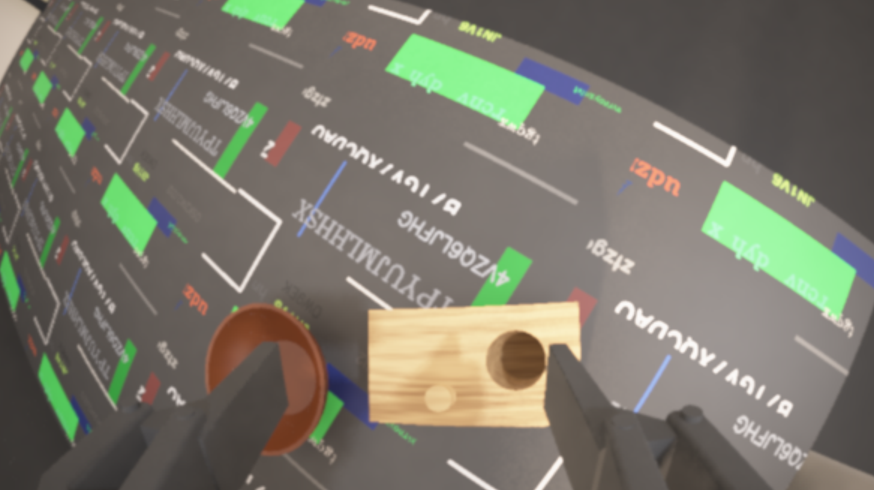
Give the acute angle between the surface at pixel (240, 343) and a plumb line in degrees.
Approximately 38°

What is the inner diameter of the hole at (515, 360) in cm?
Approximately 3.0 centimeters

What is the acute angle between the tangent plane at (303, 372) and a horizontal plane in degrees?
Approximately 0°

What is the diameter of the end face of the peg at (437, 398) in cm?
Approximately 1.3 centimeters

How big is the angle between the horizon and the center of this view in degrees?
Approximately 70°

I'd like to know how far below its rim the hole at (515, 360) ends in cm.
Approximately 5.8 centimeters

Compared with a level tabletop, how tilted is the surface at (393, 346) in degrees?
Approximately 0°

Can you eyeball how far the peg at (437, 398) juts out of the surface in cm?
Approximately 1.0 centimeters

